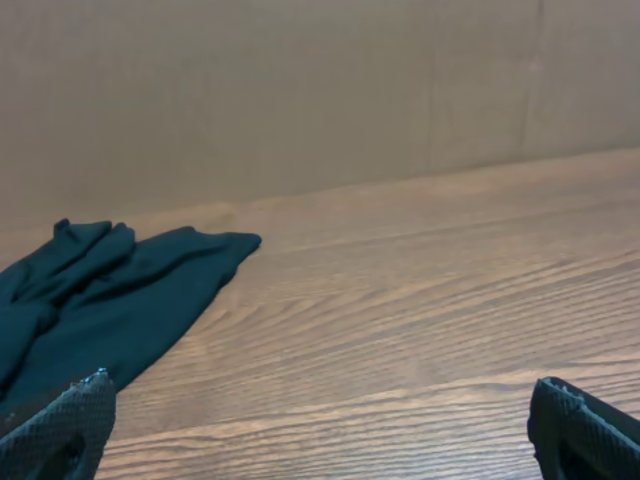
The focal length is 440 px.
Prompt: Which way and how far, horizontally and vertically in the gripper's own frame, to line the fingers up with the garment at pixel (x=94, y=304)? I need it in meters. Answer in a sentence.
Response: In the tool frame, pointing the fingers straight at the garment at pixel (x=94, y=304) calls for a shift of 0.214 meters to the left and 0.161 meters down.

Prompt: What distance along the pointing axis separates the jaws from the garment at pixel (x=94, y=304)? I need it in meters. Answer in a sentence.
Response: Ignoring sideways offset, the garment at pixel (x=94, y=304) is ahead of the fingertips along the approach axis by 0.266 meters.

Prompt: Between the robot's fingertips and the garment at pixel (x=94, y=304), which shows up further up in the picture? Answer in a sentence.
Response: The garment at pixel (x=94, y=304) is further up in the picture.

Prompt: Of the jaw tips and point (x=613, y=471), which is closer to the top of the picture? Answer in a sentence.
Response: The jaw tips are nearer the top of the picture than point (x=613, y=471).

